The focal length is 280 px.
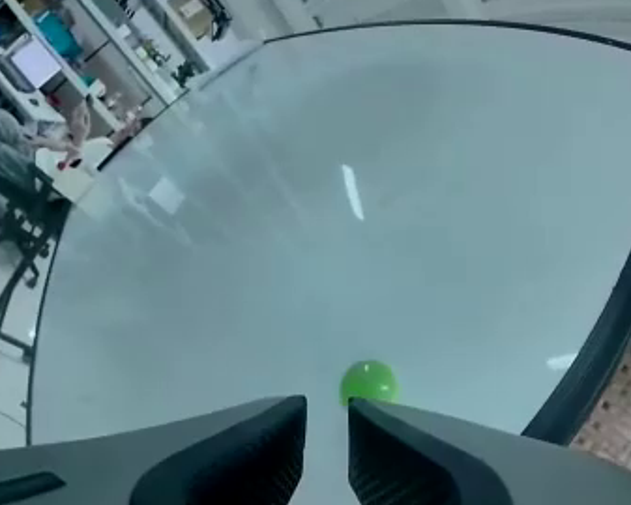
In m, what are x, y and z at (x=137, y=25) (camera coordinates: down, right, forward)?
(-2.023, -1.613, 1.901)

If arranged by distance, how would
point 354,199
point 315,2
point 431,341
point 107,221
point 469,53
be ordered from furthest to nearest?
point 315,2, point 107,221, point 469,53, point 354,199, point 431,341

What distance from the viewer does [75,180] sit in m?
0.845

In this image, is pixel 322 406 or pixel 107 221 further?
pixel 107 221

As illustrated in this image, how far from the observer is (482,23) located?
0.368m

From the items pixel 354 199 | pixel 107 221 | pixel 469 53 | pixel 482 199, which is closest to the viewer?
pixel 482 199

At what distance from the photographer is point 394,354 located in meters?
0.178

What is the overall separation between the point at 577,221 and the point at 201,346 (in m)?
0.339

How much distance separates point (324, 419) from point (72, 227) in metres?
0.971

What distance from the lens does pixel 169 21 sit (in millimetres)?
1962

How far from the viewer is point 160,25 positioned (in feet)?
6.679

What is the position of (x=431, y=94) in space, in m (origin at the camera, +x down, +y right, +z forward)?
(-0.203, 0.147, 0.317)

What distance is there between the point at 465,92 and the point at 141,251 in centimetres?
51.9

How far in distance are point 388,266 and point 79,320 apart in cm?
51.4

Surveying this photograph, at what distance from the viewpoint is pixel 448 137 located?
0.264m

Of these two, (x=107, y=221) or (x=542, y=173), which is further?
(x=107, y=221)

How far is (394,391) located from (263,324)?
0.410 feet

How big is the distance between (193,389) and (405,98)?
413mm

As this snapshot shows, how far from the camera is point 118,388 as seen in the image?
27.8 cm

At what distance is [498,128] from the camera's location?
0.241m

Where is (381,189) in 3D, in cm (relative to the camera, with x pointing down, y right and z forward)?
(-6.1, 6.3, 26.6)

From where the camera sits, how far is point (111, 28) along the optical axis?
68.53 inches

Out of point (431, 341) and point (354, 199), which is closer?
point (431, 341)
